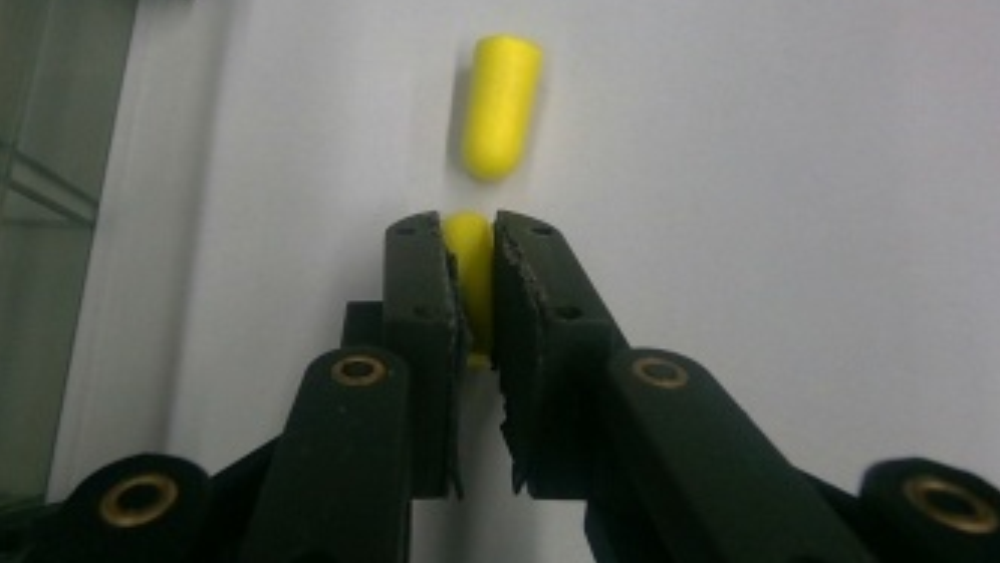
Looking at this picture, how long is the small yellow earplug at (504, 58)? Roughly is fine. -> 1 inch
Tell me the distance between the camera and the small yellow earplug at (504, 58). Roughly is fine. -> 5 inches
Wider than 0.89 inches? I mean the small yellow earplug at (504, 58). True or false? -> false
